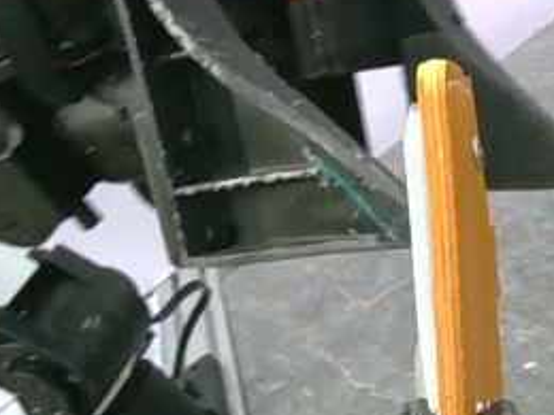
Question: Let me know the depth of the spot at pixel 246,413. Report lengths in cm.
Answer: 60.2 centimeters

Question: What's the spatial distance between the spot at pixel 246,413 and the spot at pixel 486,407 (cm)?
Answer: 49.2 centimeters

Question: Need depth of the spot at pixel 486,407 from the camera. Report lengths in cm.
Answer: 12.4 centimeters

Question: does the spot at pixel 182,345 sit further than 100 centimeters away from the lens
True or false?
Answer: false

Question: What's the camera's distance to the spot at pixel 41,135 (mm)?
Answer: 411 millimeters

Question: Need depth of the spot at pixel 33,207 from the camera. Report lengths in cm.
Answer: 42.2 centimeters

